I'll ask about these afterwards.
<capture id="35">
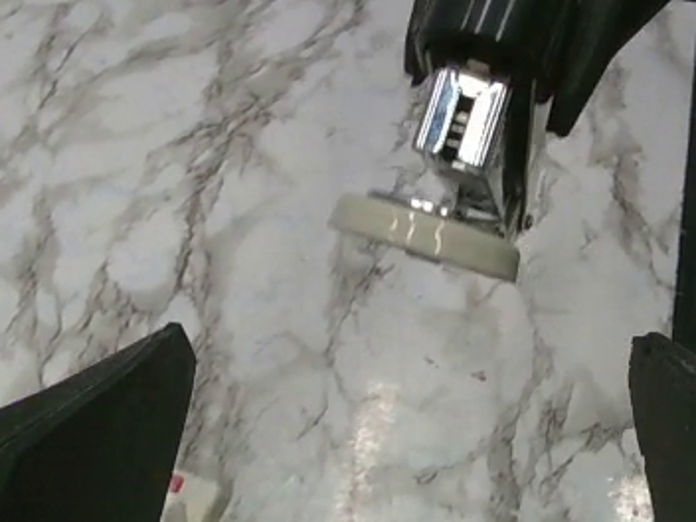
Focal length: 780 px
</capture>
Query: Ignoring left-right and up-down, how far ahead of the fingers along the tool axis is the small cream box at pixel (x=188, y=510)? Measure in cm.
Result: 6.8 cm
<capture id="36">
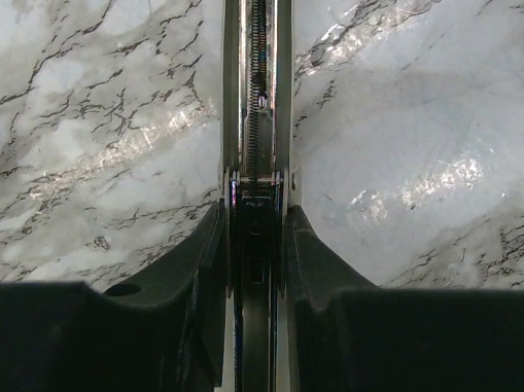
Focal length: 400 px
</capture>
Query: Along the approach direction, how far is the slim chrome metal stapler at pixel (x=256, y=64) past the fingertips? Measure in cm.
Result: 2.1 cm
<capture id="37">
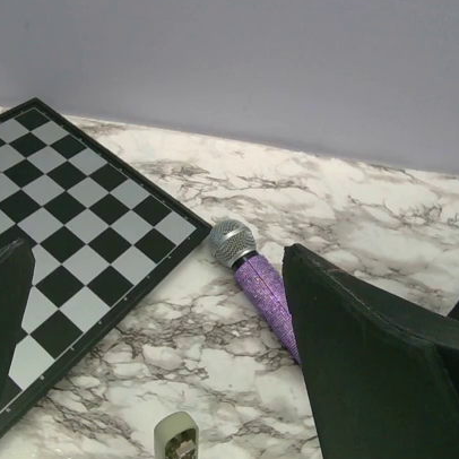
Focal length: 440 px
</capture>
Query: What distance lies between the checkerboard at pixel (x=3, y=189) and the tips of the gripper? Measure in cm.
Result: 40.7 cm
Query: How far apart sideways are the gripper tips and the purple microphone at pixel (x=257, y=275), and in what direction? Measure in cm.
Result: 9.4 cm to the right
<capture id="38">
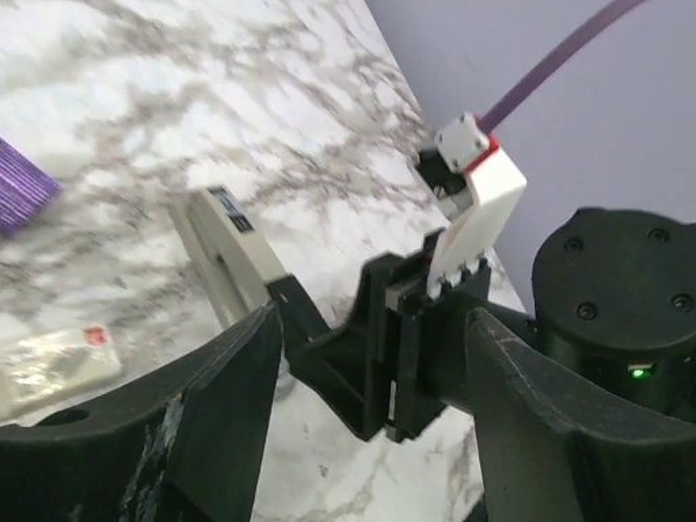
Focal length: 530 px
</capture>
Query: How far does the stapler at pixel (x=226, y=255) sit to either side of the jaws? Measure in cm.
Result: 10.4 cm to the left
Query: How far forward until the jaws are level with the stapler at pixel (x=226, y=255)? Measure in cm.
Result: 14.1 cm
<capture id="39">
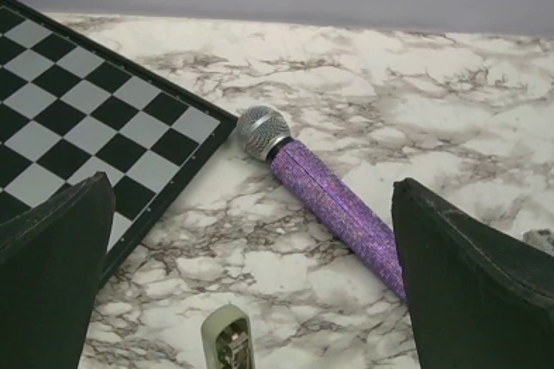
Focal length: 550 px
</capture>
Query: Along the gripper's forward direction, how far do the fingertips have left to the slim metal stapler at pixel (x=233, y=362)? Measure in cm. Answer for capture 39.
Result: 2.4 cm
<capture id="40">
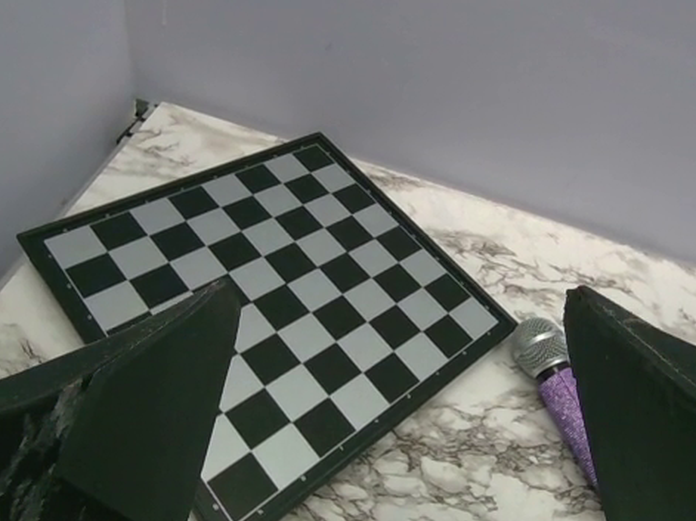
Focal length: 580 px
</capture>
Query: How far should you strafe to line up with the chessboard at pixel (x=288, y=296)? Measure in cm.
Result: 11.2 cm to the left
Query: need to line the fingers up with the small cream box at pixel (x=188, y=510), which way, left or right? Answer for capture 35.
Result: left
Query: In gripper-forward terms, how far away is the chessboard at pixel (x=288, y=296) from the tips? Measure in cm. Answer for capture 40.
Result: 19.9 cm
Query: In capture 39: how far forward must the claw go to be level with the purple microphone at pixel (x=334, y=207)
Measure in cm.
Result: 18.1 cm
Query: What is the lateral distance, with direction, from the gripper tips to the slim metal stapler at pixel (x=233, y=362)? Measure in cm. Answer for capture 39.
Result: 1.9 cm to the left
